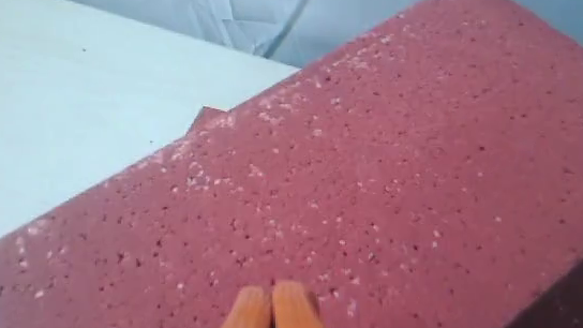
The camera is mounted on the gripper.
fingertip approach offset of the speckled brick @ [424, 177]	3 in.
pre-approach TCP alignment for the speckled brick @ [424, 177]	Right by 2 in, up by 0 in.
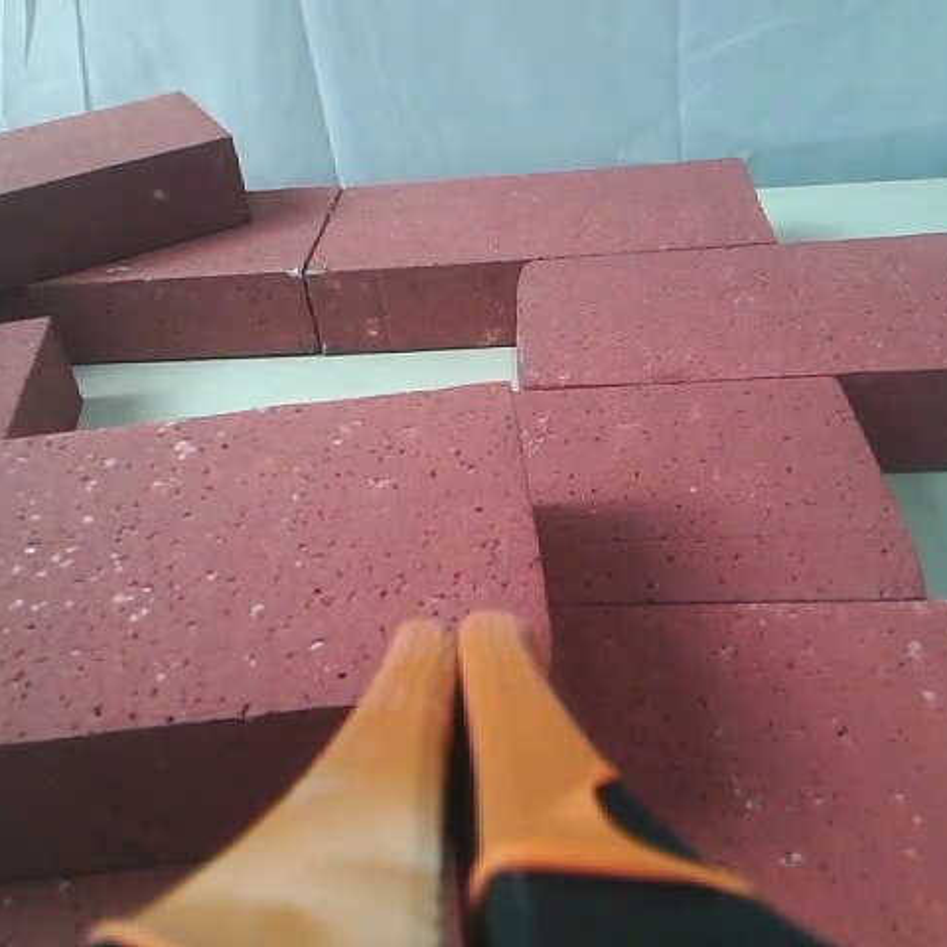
fingertip approach offset of the speckled brick @ [68, 606]	4 in.
